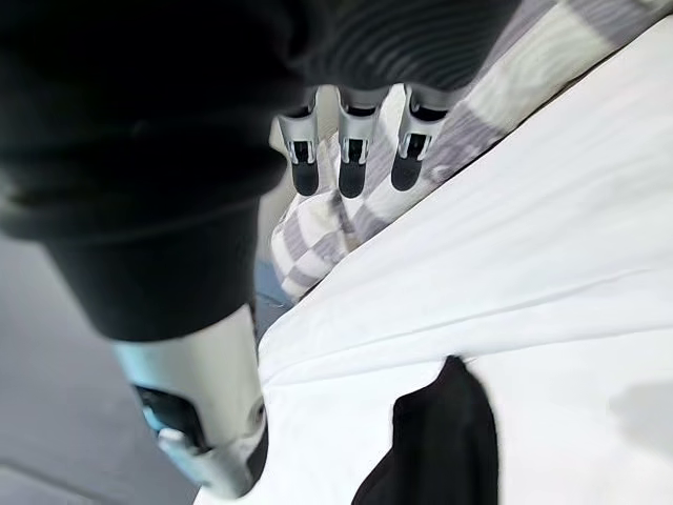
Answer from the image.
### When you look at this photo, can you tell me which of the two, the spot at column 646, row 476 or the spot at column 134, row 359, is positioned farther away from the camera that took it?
The spot at column 646, row 476

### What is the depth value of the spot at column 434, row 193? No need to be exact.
~647mm

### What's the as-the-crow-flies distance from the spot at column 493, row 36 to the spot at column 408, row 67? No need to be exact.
~21mm

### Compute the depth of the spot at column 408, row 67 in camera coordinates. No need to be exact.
~70mm

